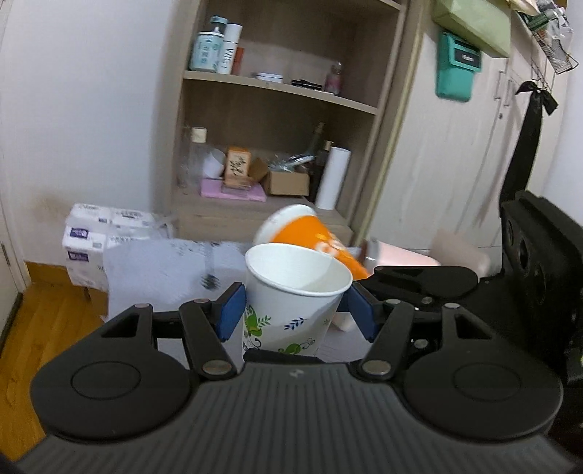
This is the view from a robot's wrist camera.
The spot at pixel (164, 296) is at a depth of 250 mm.
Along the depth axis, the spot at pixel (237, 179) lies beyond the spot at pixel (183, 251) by 424 mm.
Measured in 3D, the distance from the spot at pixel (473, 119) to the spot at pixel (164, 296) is 845 mm.
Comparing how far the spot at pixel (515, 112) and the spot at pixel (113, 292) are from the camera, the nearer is the spot at pixel (113, 292).
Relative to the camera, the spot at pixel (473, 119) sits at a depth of 622 mm.
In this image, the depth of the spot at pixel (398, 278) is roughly 196 mm.
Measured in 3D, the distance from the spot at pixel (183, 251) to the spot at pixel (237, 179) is 455 mm.
